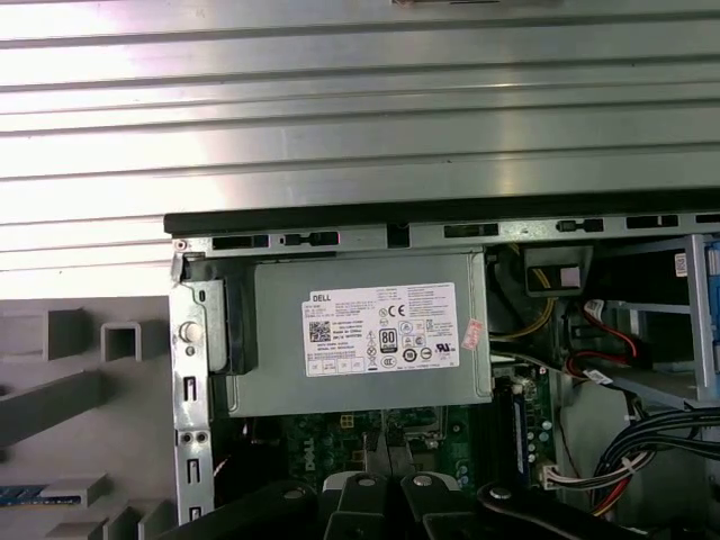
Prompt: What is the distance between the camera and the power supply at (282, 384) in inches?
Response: 8.8 inches

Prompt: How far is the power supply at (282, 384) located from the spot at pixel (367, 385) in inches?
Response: 1.7 inches

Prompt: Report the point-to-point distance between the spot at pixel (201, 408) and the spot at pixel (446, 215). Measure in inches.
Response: 5.8 inches

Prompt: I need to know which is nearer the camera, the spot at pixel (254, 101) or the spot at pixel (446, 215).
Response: The spot at pixel (446, 215)

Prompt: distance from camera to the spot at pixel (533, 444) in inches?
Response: 14.0 inches

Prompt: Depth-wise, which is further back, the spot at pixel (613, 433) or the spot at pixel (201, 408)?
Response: The spot at pixel (613, 433)

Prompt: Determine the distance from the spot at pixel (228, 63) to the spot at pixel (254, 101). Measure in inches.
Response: 1.6 inches

